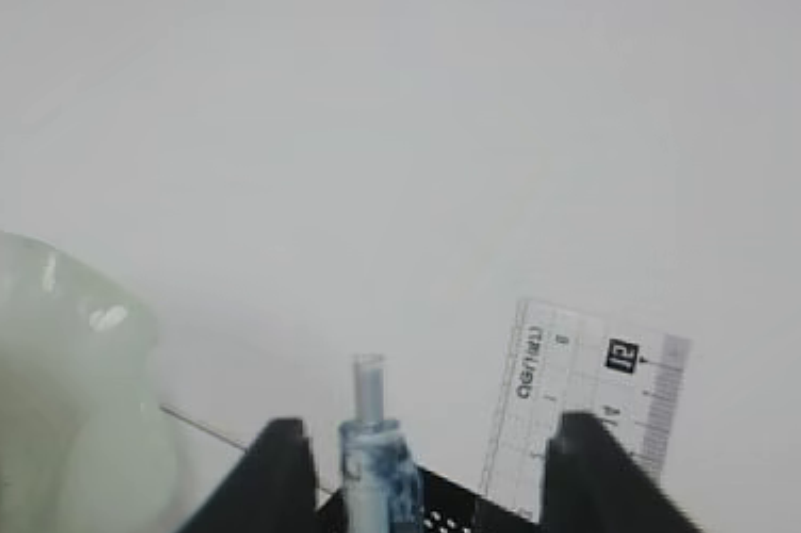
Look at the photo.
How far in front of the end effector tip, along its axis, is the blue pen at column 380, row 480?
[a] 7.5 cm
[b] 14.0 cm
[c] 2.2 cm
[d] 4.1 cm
[d]
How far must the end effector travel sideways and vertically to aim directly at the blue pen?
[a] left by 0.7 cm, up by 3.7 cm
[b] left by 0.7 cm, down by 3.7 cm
[b]
